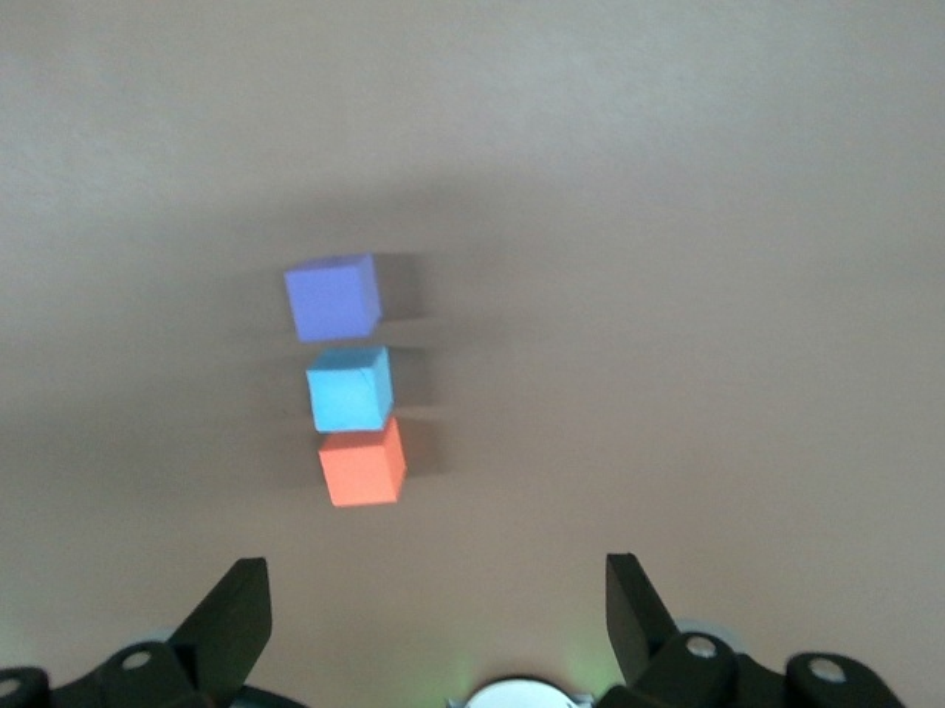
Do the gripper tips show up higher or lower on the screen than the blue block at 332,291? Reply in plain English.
In the shot, the gripper tips appear lower than the blue block at 332,291.
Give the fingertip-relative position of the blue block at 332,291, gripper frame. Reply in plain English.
It needs 0.104 meters left, 0.077 meters up and 0.320 meters forward.
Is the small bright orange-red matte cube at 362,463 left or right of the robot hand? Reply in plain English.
left
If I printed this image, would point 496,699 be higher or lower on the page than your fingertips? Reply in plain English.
Point 496,699 is lower in the image.
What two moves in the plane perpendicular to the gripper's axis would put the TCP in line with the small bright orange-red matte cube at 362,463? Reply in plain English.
In the gripper's own frame, pointing the fingers straight at the small bright orange-red matte cube at 362,463 calls for a shift of 0.092 meters left and 0.083 meters down.
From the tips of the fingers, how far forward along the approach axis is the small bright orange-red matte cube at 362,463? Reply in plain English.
Around 0.364 meters forward.
